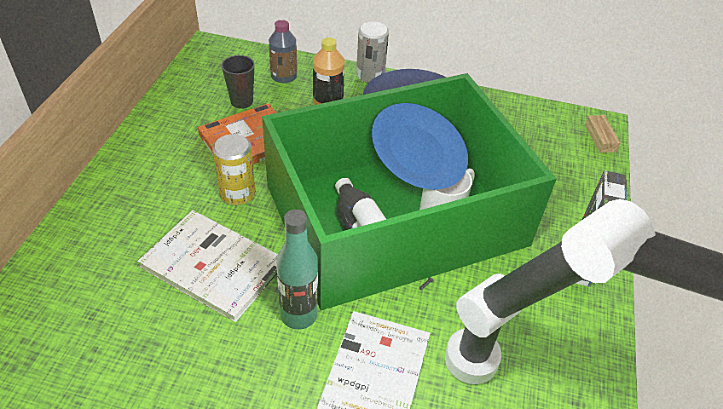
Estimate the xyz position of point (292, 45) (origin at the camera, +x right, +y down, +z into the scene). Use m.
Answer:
(-0.149, -0.342, 1.395)

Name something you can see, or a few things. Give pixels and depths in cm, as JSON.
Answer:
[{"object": "book", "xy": [211, 264], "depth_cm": 107.9}, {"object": "plate", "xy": [419, 146], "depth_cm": 114.6}, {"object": "cup", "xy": [240, 82], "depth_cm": 132.6}, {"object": "can", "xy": [234, 169], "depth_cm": 112.4}]

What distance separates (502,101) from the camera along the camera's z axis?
57.01 inches

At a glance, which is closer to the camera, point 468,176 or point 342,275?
point 342,275

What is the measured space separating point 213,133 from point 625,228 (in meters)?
0.876

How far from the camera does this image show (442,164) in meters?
1.142

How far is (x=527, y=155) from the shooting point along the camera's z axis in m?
1.081

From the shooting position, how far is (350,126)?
1.190 meters

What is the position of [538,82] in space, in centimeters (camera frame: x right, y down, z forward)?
(75.1, -52.0, 275.7)

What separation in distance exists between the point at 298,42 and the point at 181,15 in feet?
4.670

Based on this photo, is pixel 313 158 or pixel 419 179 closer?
pixel 419 179

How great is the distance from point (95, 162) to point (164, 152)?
5.16 inches

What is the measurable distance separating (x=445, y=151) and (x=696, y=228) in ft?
4.817

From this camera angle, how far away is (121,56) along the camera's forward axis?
1281mm

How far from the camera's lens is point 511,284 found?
790 millimetres

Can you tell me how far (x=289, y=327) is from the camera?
1023 mm

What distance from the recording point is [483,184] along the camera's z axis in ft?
4.095

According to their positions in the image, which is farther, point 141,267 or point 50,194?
point 50,194
